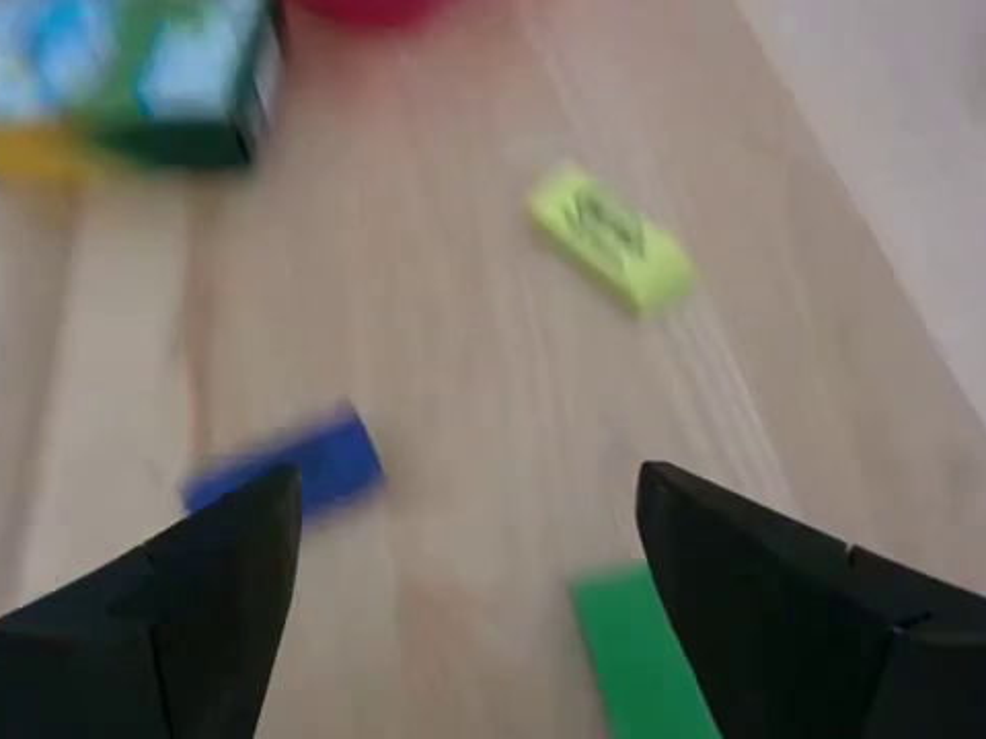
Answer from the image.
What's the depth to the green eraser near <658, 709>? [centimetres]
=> 13.2 centimetres
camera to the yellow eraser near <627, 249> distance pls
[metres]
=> 0.181 metres
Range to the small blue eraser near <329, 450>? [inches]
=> 6.5 inches
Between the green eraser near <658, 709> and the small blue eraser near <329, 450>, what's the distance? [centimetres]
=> 9.0 centimetres
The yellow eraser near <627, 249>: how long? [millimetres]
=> 51 millimetres
